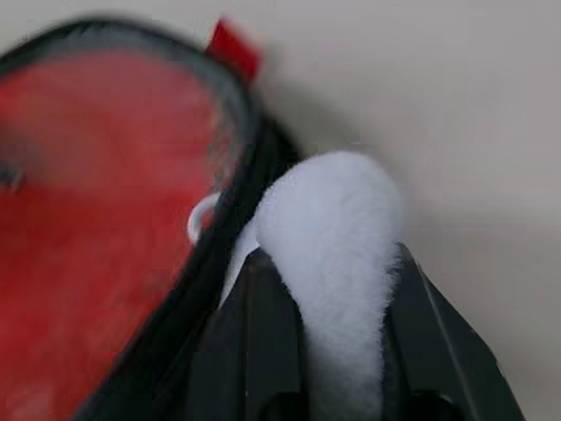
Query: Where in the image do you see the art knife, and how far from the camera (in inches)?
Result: Art knife not found.
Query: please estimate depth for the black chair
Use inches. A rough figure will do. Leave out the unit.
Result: Black chair not visible.
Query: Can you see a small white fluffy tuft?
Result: Yes.
